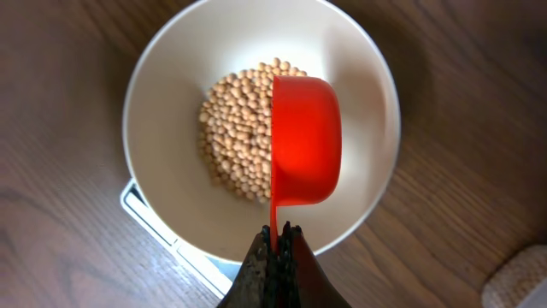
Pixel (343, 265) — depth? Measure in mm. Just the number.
261
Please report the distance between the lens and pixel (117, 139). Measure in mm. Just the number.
287
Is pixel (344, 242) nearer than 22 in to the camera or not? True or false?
true
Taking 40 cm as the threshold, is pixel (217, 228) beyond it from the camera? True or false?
false
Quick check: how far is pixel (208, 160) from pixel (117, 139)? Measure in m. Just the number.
0.125
